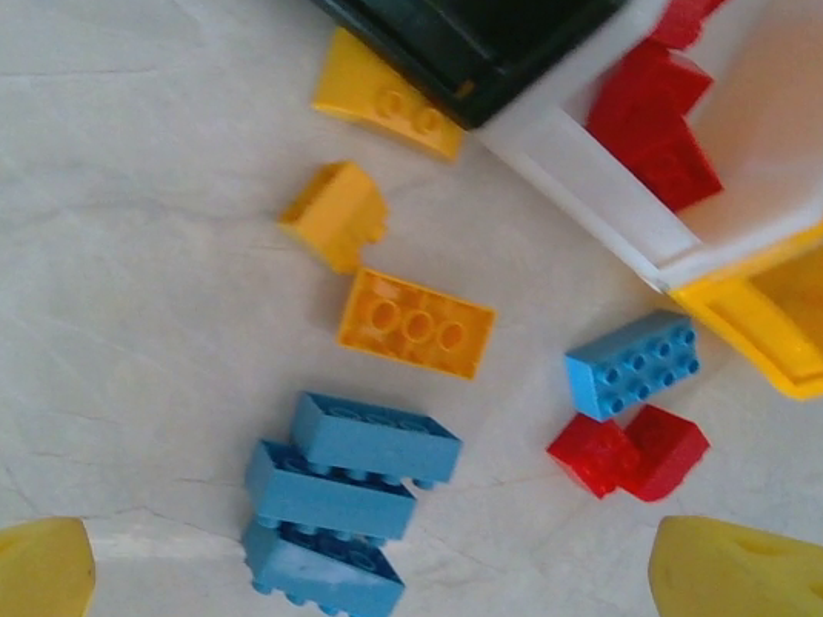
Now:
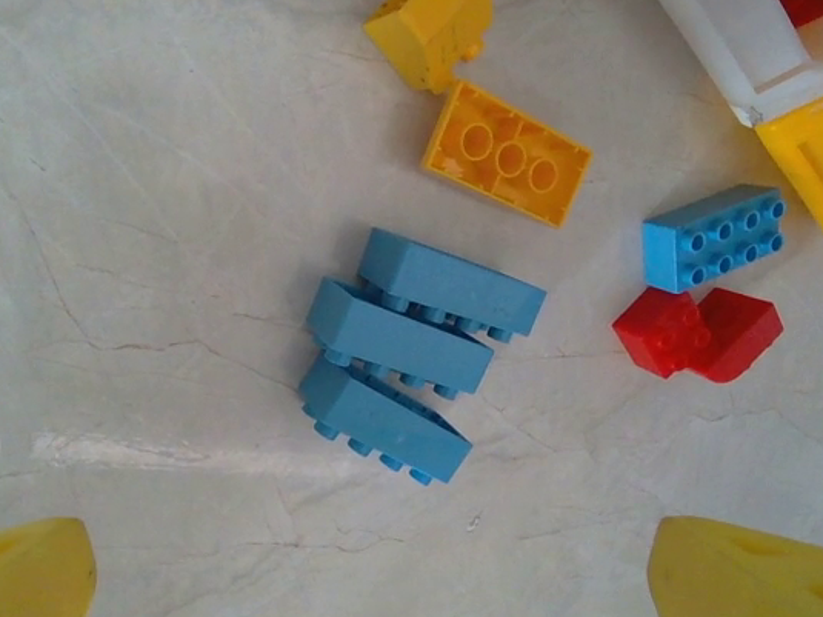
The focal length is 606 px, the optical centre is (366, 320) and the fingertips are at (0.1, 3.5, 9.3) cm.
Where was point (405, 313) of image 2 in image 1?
[328, 476]
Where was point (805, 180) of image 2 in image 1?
[718, 326]
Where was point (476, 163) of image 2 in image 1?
[385, 334]
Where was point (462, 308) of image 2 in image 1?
[381, 466]
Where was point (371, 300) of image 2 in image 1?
[293, 469]
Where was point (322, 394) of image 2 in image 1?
[256, 553]
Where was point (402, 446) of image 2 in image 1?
[335, 596]
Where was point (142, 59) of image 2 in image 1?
[78, 274]
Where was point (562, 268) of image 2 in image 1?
[489, 404]
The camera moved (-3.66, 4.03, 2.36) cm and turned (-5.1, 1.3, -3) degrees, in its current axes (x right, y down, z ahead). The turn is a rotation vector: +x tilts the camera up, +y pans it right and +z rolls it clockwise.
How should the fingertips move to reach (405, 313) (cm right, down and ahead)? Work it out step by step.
In image 1: (328, 476)
Lens distortion: small
Corrected for the turn = (328, 476) rotated by (5.1, -1.3, 3) degrees = (308, 417)
Parallax in y = 417 - 313 = 104 px
Pixels from centre = 417 - 320 = 97 px
Depth = (focal length × move down - pixels from centre × move ahead) / parallax = (606 × 4.03 - 97 × 2.36) / 104 = (2442.18 - 228.92) / 104 = 2213.26 / 104 = 21.3 cm
Right of the camera = (x - centre x) × depth / focal length = (405 - 366) × 21.3 / 606 = 1.4 cm
Down from the camera = (y - centre y) × depth / focal length = (313 - 320) × 21.3 / 606 = -0.2 cm
Offset = (right, down, depth) - fingertips = (1.4, -0.2, 21.3) - (0.1, 3.5, 9.3) = (1.3, -3.7, 12.0) cm
Between the fingers? no
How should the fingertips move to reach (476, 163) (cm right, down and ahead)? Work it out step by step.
In image 1: (385, 334)
Lens distortion: small
Corrected for the turn = (385, 334) rotated by (5.1, -1.3, 3) degrees = (372, 281)
Parallax in y = 281 - 163 = 118 px
Pixels from centre = 281 - 320 = -39 px
Depth = (focal length × move down - pixels from centre × move ahead) / parallax = (606 × 4.03 - (-39) × 2.36) / 118 = (2442.18 - (-92.04)) / 118 = 2534.22 / 118 = 21.5 cm
Right of the camera = (x - centre x) × depth / focal length = (476 - 366) × 21.5 / 606 = 3.9 cm
Down from the camera = (y - centre y) × depth / focal length = (163 - 320) × 21.5 / 606 = -5.6 cm
Offset = (right, down, depth) - fingertips = (3.9, -5.6, 21.5) - (0.1, 3.5, 9.3) = (3.8, -9.1, 12.2) cm
Between the fingers? no
